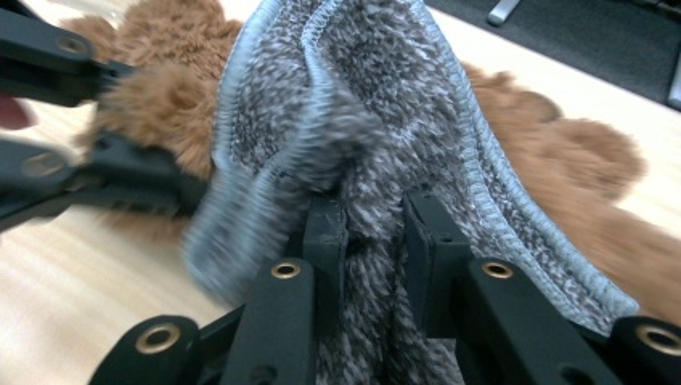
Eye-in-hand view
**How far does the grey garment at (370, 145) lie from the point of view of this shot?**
around 0.096 m

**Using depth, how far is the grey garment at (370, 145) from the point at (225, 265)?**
around 0.054 m

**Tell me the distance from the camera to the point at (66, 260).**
around 0.206 m

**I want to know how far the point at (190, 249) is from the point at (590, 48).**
around 1.808 m

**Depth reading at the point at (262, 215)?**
around 0.096 m

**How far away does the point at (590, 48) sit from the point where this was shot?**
around 1.426 m

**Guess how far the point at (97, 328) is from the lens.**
around 0.189 m

